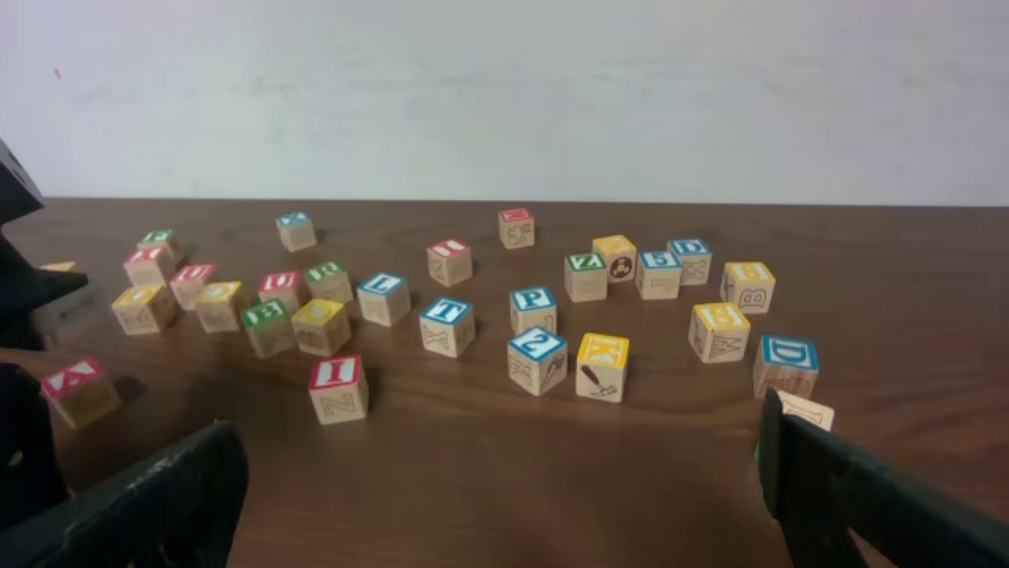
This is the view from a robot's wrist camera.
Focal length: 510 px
Prompt: How far does the camera sit from the cube at column 338, row 385?
Response: Its depth is about 317mm.

Prompt: The cube at column 338, row 385 — how wide is it in reality?
Response: Around 33mm across.

